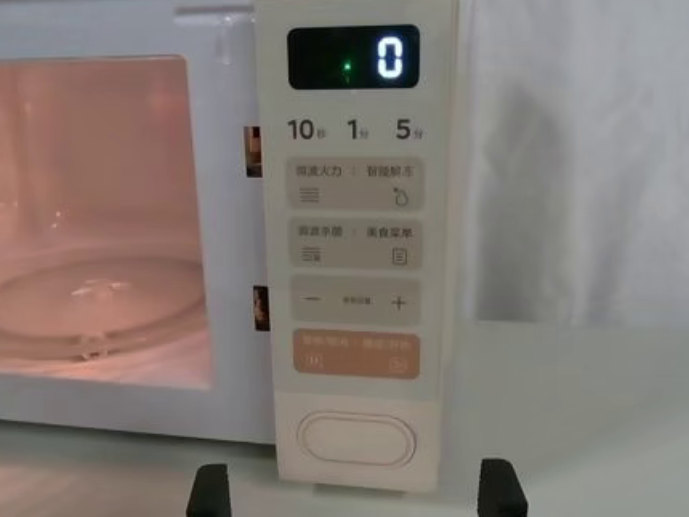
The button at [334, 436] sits 12.1 in from the camera.
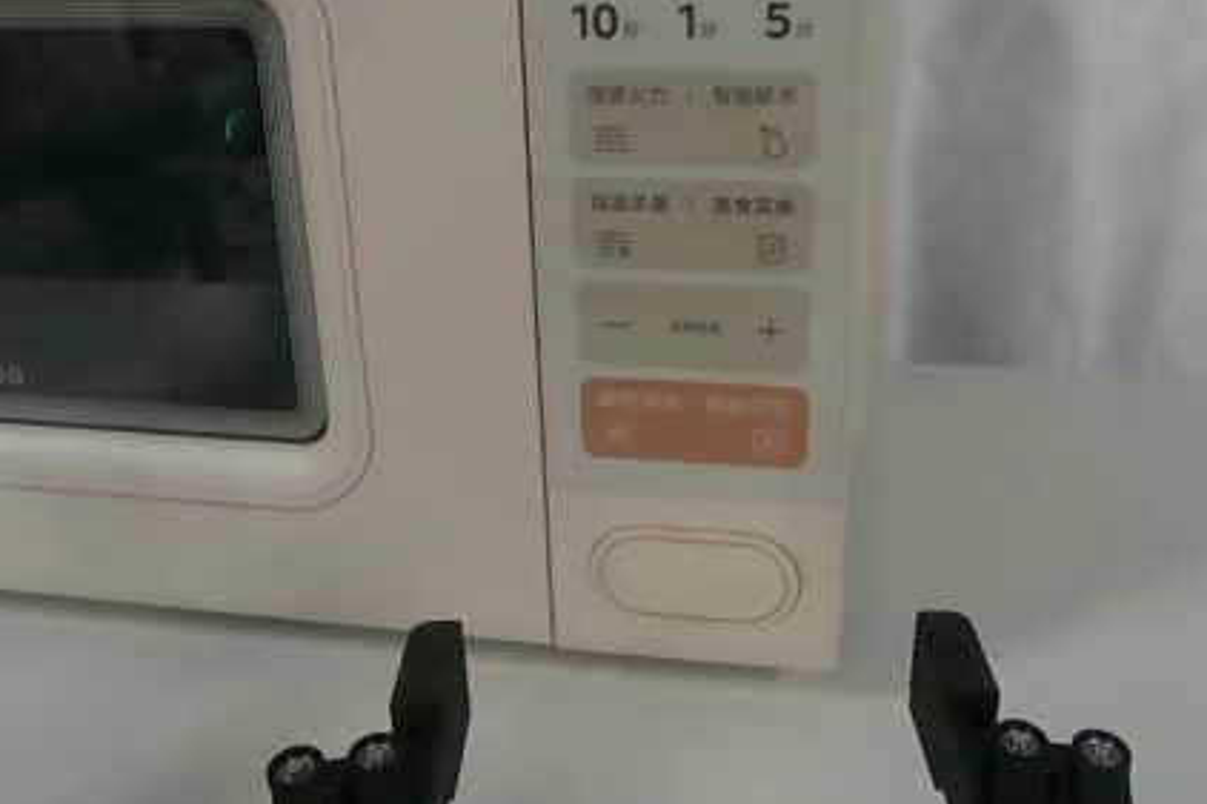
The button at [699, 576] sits 12.1 in from the camera.
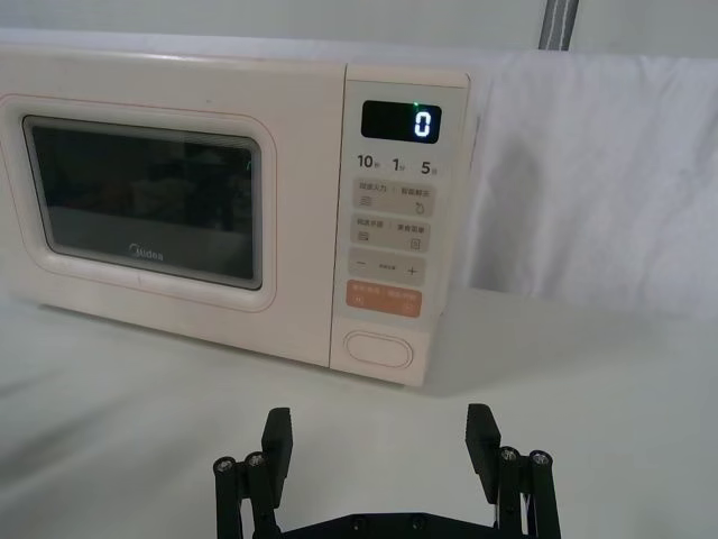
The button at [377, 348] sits 14.2 in from the camera.
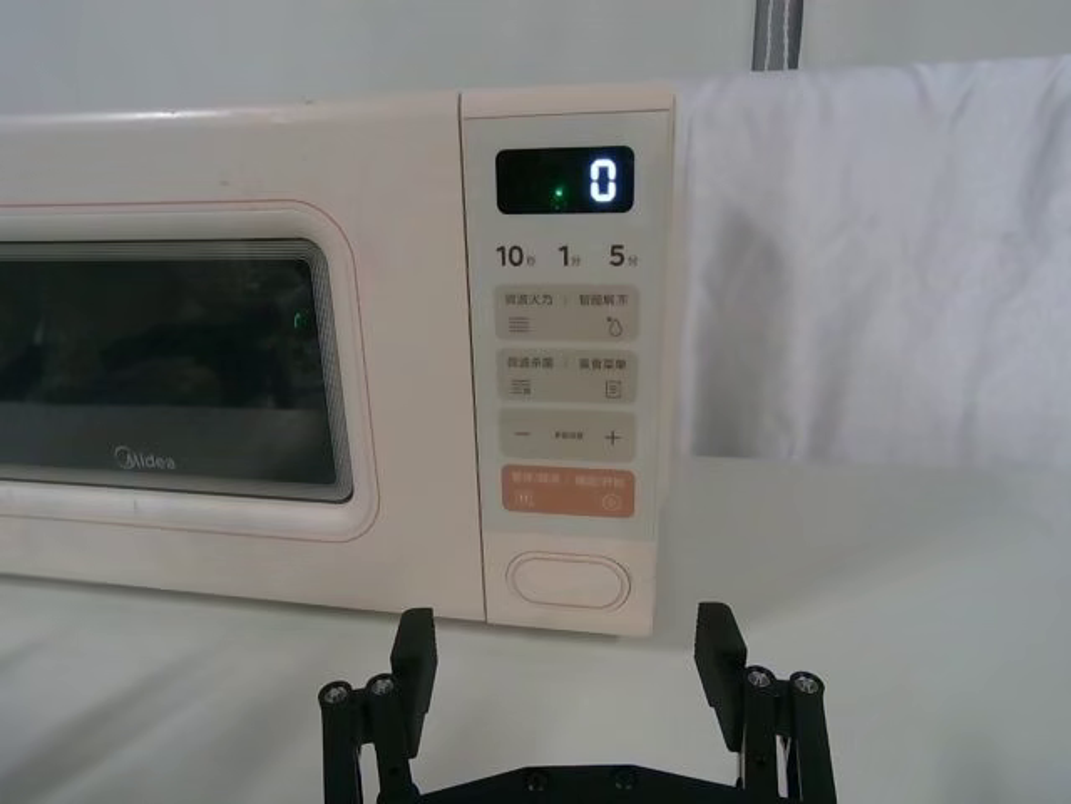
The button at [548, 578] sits 12.1 in from the camera.
